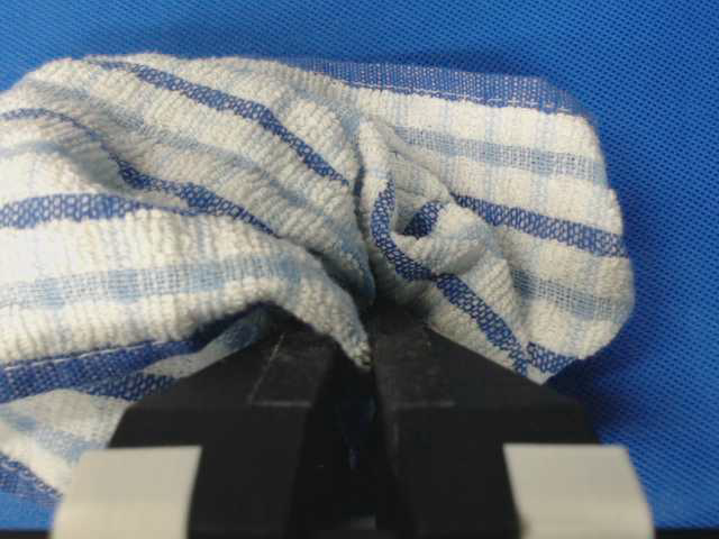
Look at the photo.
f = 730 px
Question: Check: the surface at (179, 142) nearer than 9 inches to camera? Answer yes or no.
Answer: yes

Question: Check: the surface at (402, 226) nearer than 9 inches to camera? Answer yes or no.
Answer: yes

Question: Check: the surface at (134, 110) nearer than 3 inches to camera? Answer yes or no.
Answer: no

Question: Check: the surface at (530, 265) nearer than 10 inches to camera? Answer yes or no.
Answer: yes

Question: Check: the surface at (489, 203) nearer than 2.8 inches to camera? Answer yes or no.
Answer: no

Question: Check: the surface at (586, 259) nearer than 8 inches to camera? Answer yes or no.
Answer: yes

